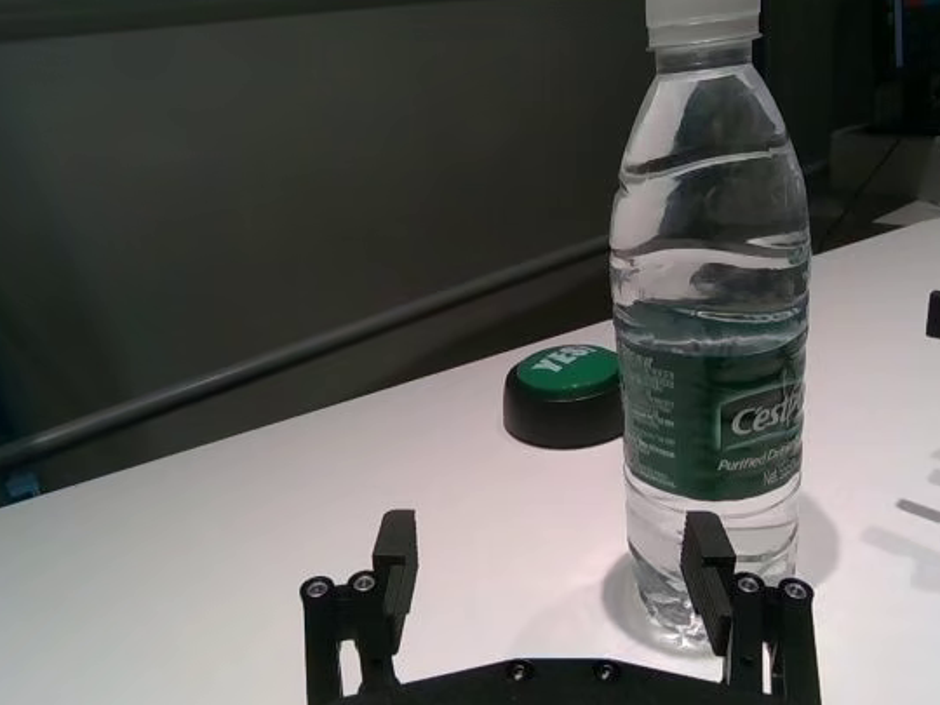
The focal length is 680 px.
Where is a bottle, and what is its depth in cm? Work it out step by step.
Position in the image: (712, 277)
Edges: (613, 308), (808, 308)
Size in pixels = 808 - 613 = 195 px
True size: about 6.1 cm
Depth = focal length * true size / size in pixels = 680 * 6.1 / 195 = 21.3 cm
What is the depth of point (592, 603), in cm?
28.7
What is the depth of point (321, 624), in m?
0.14
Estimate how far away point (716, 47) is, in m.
0.19
